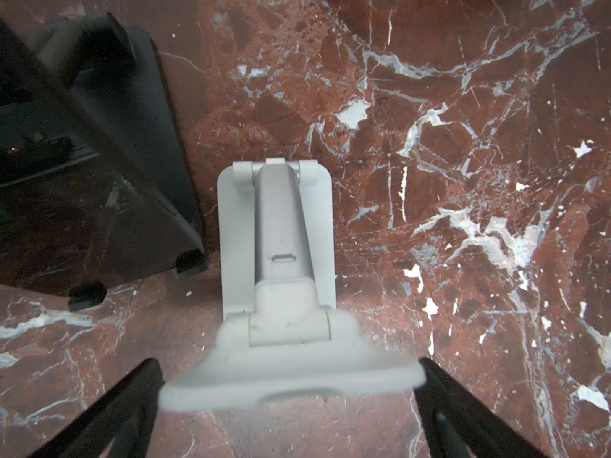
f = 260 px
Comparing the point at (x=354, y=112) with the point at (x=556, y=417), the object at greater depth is the point at (x=556, y=417).
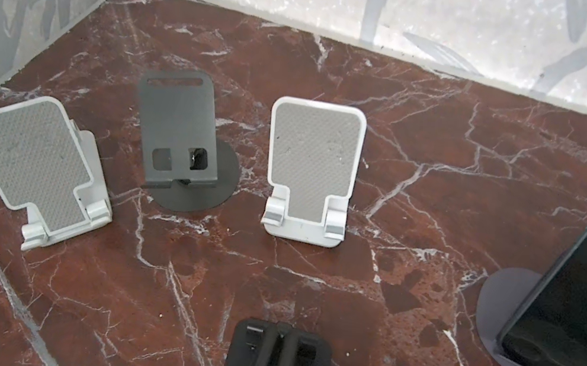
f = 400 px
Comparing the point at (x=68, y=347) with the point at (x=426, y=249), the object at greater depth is the point at (x=426, y=249).
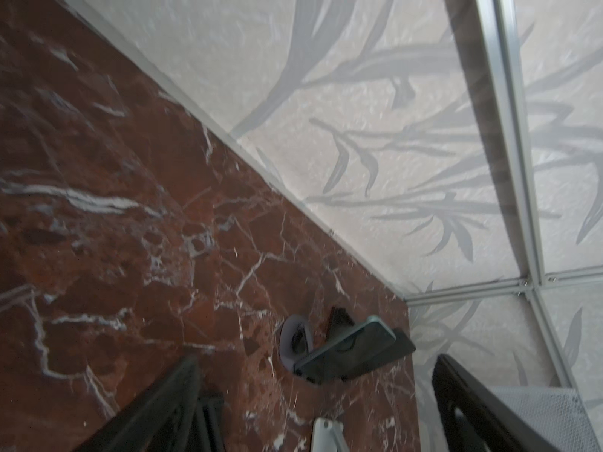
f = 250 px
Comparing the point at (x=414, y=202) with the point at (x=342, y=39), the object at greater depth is the point at (x=414, y=202).
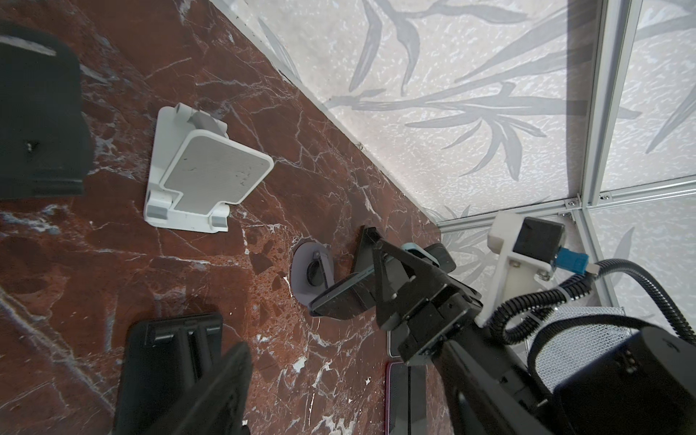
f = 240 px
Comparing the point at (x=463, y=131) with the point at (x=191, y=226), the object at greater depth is the point at (x=463, y=131).
